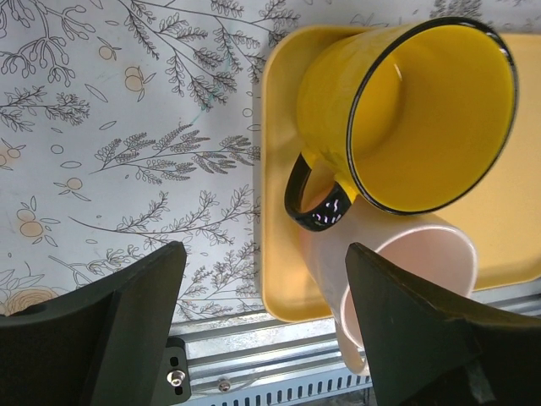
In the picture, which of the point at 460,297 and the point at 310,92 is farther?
the point at 310,92

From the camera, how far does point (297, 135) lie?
8.68 inches

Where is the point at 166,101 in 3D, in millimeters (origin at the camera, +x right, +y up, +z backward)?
(-64, 64, -198)

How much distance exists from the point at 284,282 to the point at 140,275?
181 millimetres

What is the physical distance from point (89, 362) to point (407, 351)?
75 mm

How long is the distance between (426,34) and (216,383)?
0.31 m

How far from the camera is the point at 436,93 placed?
18.9 cm

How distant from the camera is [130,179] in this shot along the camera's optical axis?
21.1 cm

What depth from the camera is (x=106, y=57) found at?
18.2cm

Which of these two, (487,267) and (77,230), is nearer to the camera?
(77,230)

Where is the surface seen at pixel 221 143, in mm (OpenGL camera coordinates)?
(-34, 42, -216)

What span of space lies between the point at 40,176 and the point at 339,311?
19.4cm

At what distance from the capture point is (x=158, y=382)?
272 millimetres

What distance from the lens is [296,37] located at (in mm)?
188

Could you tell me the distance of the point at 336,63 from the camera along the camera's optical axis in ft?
0.54

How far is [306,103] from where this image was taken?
0.19 m

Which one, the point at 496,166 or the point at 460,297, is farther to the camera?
the point at 496,166

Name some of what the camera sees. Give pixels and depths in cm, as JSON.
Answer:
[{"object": "yellow cup", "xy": [406, 110], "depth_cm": 21.9}, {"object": "metal rail", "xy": [254, 372], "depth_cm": 30.8}]
